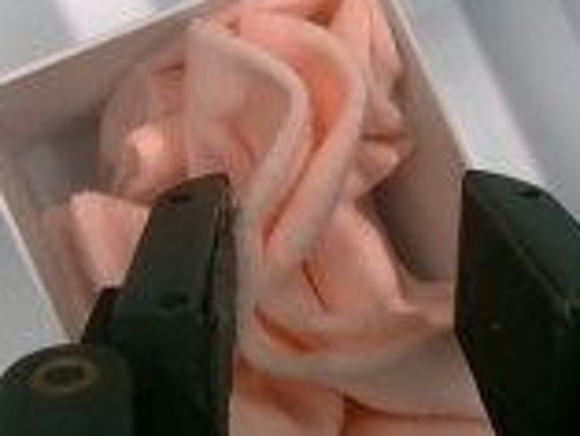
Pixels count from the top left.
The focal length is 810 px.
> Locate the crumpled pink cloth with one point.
<315, 160>
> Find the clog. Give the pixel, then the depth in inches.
I can't spot any clog.
